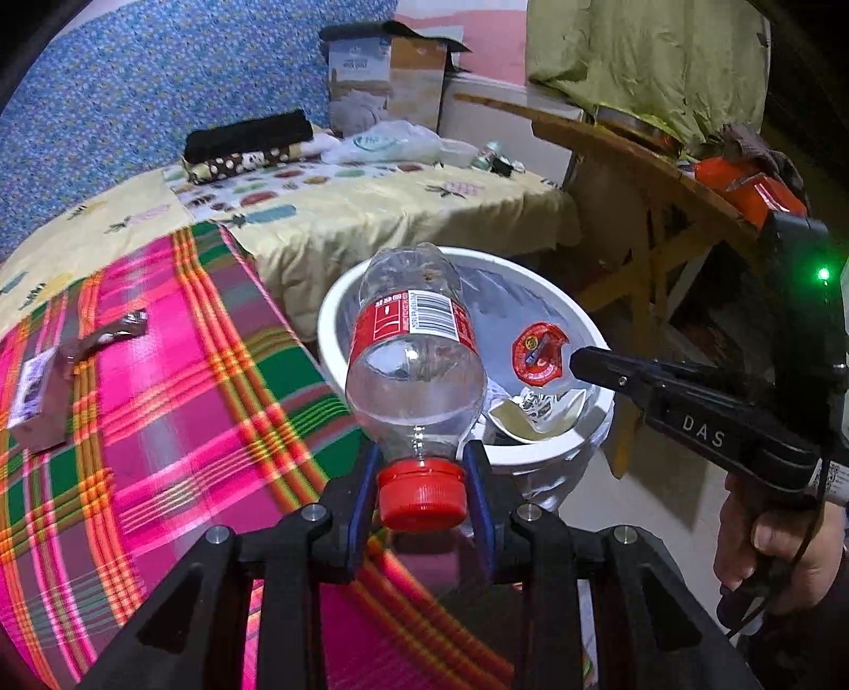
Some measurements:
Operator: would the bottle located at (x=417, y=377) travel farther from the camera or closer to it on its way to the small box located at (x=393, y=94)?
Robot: farther
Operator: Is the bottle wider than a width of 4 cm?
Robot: yes
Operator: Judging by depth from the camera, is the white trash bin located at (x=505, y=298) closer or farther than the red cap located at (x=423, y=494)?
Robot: farther
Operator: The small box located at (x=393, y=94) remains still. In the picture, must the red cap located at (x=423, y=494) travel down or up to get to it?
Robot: up
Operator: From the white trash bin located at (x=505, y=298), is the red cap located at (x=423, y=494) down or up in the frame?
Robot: down
